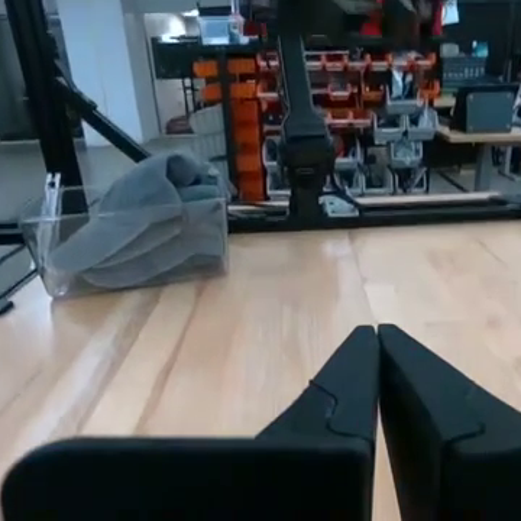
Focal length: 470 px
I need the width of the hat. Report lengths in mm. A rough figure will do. 130
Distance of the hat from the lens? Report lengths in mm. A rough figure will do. 527
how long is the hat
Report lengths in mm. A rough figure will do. 213
